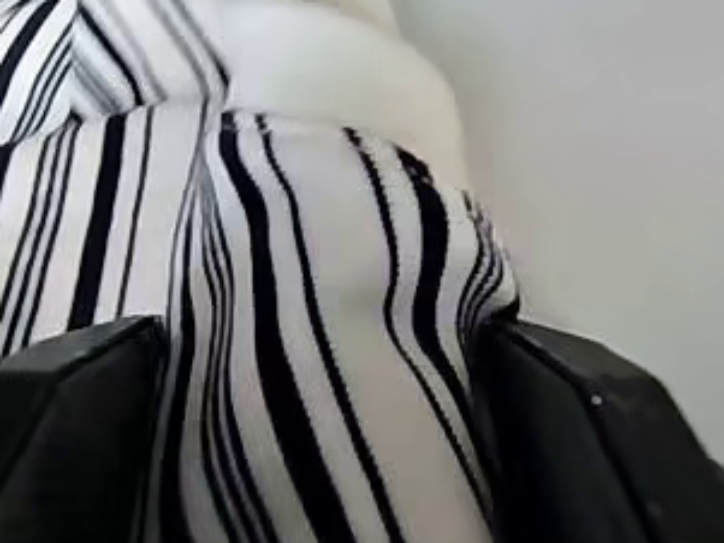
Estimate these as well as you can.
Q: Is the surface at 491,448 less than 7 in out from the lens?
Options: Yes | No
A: Yes
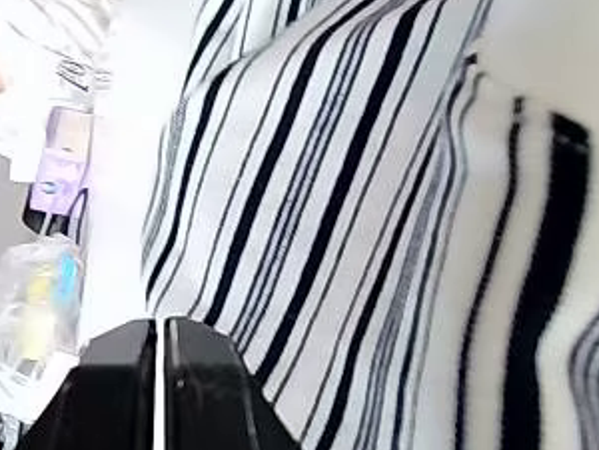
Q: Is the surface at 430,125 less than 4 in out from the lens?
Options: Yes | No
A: No
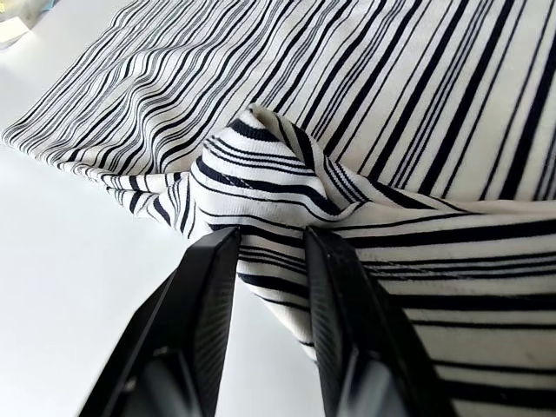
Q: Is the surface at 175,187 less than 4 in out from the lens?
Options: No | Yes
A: No
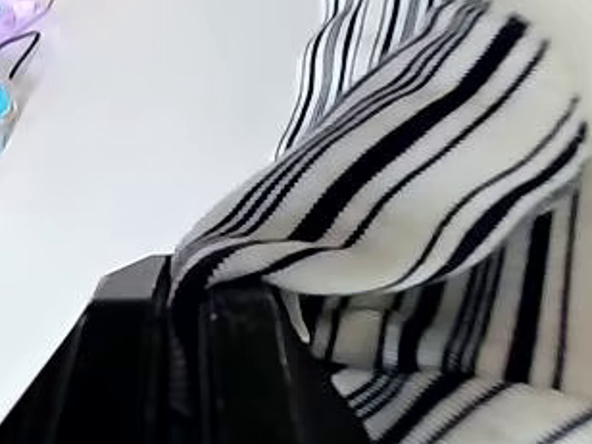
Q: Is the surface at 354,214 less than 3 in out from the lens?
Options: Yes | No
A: No
